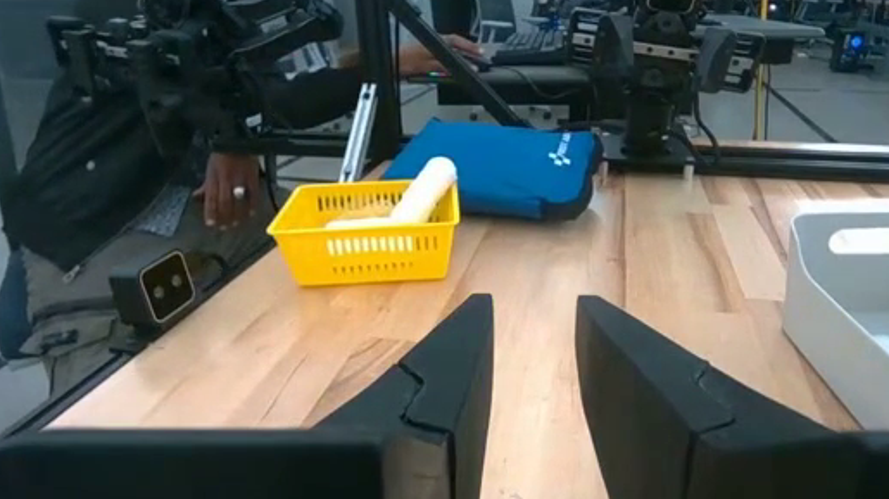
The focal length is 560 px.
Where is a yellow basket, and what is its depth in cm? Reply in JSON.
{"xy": [382, 252], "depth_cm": 46.0}
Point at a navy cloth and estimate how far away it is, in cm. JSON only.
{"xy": [527, 170], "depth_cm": 57.6}
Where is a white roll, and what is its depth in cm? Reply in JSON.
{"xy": [435, 180], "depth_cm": 51.0}
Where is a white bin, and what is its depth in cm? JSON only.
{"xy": [888, 303], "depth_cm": 42.2}
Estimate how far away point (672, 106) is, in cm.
70.8
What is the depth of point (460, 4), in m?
4.896
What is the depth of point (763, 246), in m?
0.528
